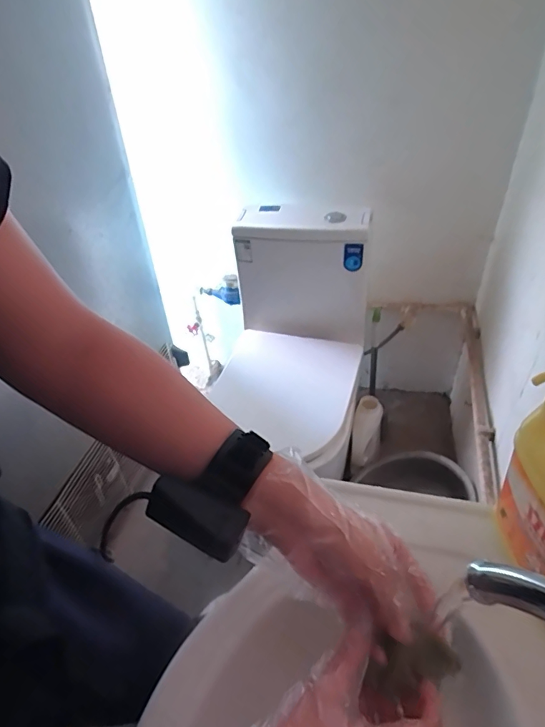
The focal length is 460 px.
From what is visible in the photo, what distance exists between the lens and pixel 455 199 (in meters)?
1.406

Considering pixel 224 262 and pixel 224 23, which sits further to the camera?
pixel 224 262

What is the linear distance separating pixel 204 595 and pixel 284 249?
949 mm

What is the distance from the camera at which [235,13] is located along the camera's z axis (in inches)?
45.49

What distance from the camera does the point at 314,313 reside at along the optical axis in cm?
131.0

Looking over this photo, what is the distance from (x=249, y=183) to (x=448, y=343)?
85.7cm

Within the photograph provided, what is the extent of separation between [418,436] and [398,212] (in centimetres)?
80.1

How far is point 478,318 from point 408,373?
34.6cm

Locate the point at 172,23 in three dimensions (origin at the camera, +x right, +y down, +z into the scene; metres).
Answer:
(-0.264, -0.895, 1.207)

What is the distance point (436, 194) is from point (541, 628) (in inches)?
52.00

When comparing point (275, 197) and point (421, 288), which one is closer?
point (275, 197)

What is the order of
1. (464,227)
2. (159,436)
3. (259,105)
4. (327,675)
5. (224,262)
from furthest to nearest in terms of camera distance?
1. (224,262)
2. (464,227)
3. (259,105)
4. (159,436)
5. (327,675)

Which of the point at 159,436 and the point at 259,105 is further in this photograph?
the point at 259,105

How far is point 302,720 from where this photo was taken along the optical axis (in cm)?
26.1

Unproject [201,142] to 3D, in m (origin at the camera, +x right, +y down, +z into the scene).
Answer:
(-0.218, -0.679, 1.406)

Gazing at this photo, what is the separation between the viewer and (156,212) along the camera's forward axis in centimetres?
158.4

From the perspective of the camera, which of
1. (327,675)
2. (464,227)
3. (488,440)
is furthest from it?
(464,227)

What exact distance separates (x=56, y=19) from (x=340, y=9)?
1.915 feet

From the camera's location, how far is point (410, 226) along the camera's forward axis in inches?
62.86

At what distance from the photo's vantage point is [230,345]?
1622 millimetres

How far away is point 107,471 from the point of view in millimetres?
1300

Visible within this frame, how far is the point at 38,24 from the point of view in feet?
2.741

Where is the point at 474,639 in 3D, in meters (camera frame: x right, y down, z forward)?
(0.189, 0.257, 0.428)
